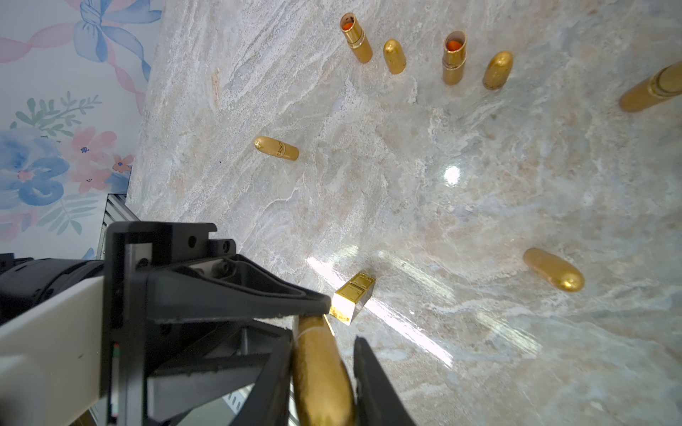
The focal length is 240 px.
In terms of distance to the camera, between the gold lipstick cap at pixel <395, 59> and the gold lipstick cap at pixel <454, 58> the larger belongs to the gold lipstick cap at pixel <395, 59>.
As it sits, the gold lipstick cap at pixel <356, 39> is 5.7cm tall.
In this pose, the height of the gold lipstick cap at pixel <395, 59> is 3.8cm.
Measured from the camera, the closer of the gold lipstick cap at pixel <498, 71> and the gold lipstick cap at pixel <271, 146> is the gold lipstick cap at pixel <498, 71>.
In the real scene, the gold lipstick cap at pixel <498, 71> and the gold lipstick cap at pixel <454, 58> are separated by 4.0cm, point to point.
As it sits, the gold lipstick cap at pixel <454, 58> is 5.7cm tall.
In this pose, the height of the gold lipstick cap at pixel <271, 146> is 7.0cm.
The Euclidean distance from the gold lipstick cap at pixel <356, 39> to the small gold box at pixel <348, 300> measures 24.4cm.
